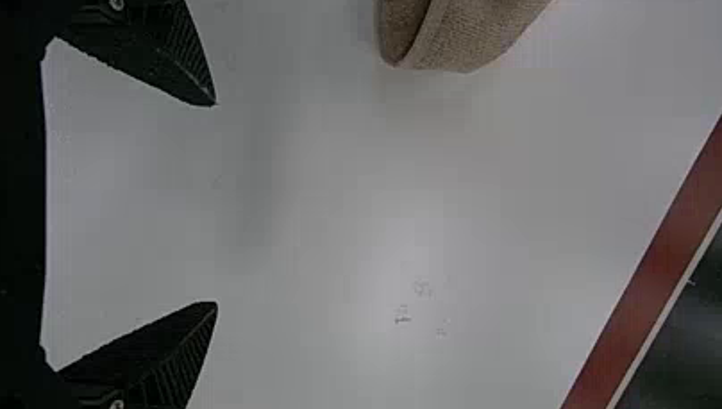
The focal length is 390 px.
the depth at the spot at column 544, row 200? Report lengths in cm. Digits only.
36.4
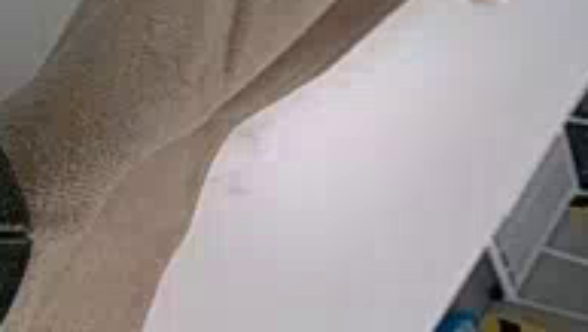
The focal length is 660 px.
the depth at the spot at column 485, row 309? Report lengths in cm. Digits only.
243.3
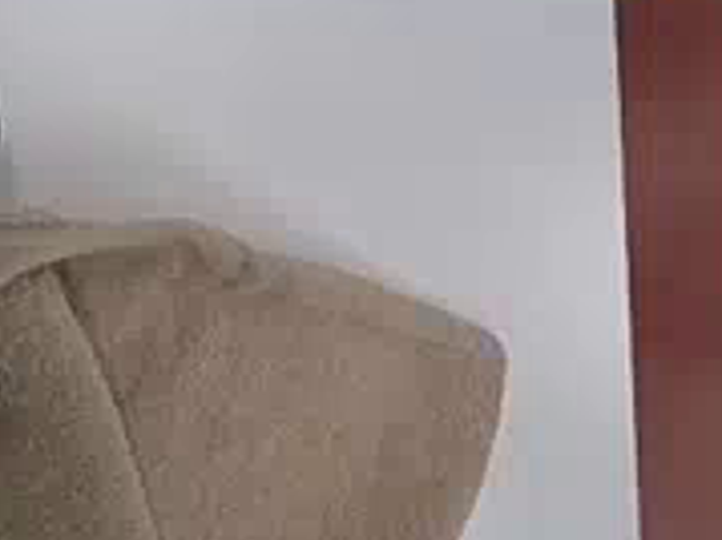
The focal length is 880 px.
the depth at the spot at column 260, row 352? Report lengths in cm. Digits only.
29.3
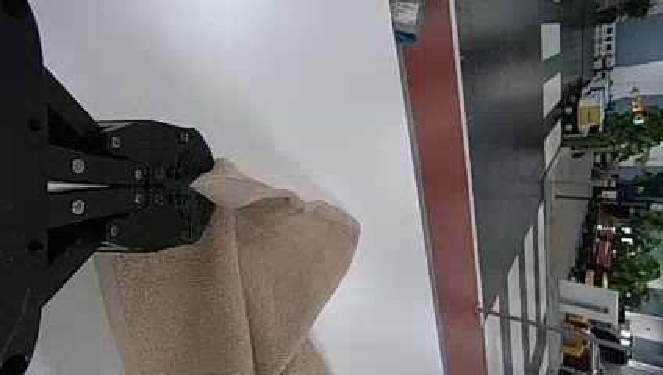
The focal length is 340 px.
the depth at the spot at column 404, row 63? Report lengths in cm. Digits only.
208.7
